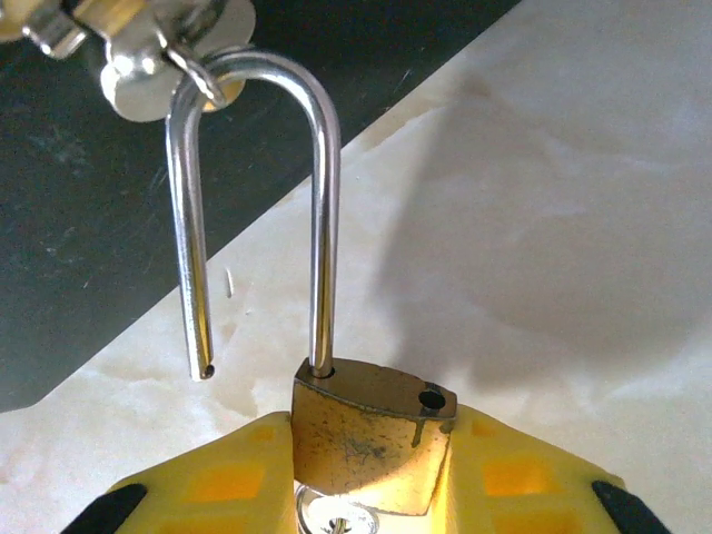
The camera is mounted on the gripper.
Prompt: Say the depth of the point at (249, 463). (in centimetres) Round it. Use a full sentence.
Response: From the lens, the point at (249, 463) is about 7 centimetres away.

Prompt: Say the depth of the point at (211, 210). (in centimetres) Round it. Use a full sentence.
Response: The camera sees the point at (211, 210) at a depth of 10 centimetres.

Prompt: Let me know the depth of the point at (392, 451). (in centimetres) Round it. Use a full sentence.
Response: The depth of the point at (392, 451) is 8 centimetres.

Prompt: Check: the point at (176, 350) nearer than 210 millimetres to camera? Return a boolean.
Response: true

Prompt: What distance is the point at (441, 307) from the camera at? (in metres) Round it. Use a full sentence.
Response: From the viewpoint of this photo, the point at (441, 307) is 0.10 metres away.

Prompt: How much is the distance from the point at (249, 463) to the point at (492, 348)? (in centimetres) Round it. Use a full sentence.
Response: Measured in 3D, the distance from the point at (249, 463) to the point at (492, 348) is 6 centimetres.

